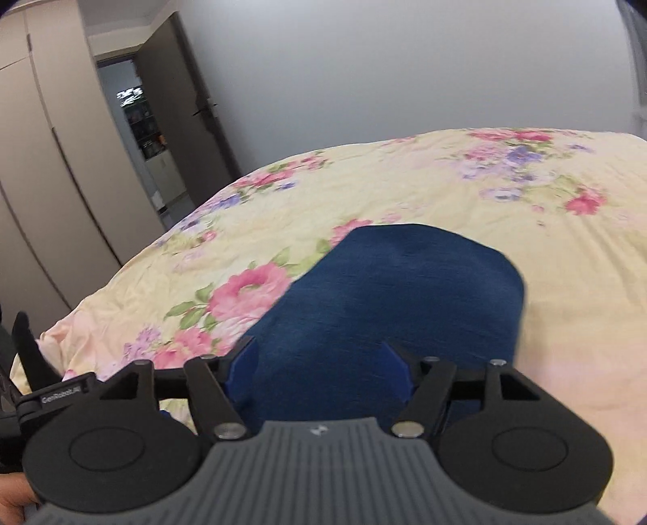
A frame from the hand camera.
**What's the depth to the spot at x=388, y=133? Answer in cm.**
194.3 cm

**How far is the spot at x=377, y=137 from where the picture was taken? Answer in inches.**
78.7 in

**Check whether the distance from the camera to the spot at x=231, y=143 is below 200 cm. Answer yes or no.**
No

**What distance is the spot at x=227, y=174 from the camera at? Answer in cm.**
243.4 cm

